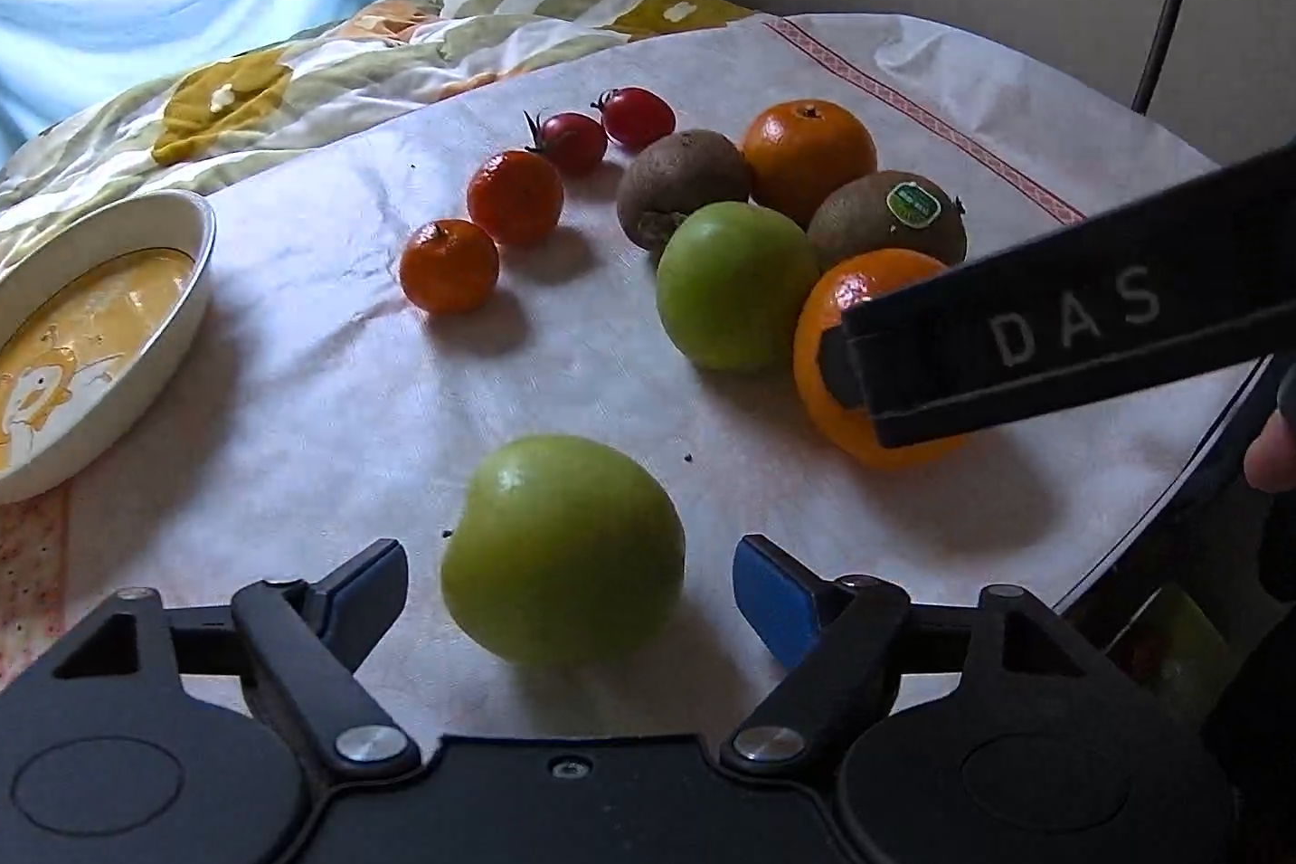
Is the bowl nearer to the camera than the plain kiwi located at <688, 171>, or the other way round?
plain kiwi
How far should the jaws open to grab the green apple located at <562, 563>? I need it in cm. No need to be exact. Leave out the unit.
5
